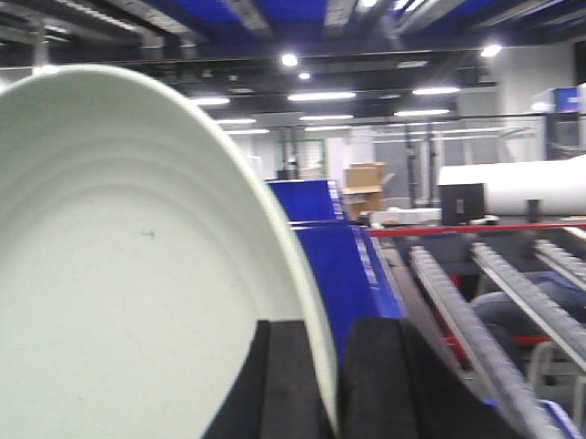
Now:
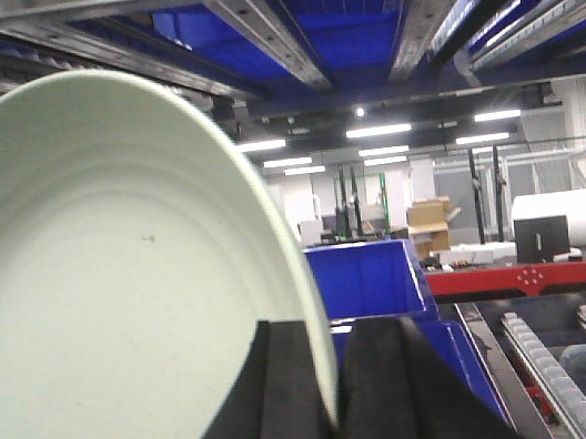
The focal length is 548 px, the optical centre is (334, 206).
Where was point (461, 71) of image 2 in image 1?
[387, 35]
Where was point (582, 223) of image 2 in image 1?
[500, 193]
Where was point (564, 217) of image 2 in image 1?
[482, 185]
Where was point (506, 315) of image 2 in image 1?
[414, 248]
